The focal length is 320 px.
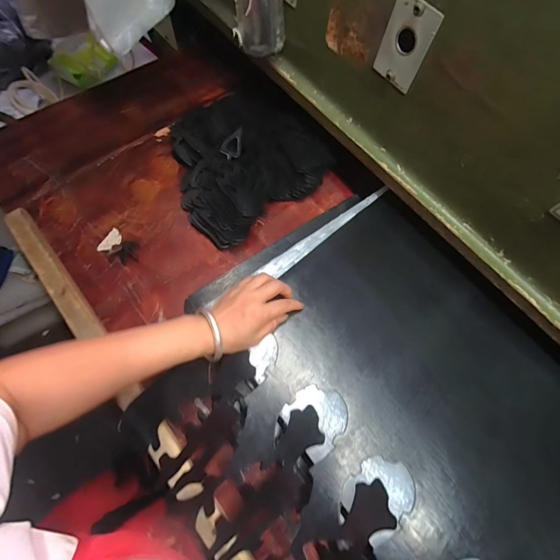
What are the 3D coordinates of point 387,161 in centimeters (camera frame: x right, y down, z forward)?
(16.6, -18.2, 48.6)

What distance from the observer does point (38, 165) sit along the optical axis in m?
0.581

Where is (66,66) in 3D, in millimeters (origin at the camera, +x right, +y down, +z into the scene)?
(-569, -570, 843)

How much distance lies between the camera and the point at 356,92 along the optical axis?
0.464 m

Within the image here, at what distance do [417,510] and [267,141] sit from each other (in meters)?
0.603

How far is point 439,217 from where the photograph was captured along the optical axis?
18.13 inches

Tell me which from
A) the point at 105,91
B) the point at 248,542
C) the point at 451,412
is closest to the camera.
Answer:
the point at 248,542

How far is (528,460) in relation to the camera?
0.403 metres

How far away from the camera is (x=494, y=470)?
0.399m

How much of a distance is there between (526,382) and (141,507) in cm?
56.7

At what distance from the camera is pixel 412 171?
47.0cm

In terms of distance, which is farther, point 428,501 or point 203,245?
point 203,245

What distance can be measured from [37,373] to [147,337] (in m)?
0.101

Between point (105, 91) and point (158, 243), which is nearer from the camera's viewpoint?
point (158, 243)

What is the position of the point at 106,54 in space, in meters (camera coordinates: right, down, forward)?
(-0.501, -0.650, 0.912)

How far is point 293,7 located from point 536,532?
0.768 meters

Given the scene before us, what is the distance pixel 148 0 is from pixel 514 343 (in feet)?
2.325

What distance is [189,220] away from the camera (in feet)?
1.813

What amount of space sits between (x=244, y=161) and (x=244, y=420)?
41.2 cm

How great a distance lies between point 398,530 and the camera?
1.212 feet

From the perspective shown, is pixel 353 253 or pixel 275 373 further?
pixel 353 253

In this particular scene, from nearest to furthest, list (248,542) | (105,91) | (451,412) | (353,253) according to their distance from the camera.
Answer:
1. (248,542)
2. (451,412)
3. (353,253)
4. (105,91)

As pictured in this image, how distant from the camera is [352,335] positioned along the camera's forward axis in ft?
1.472
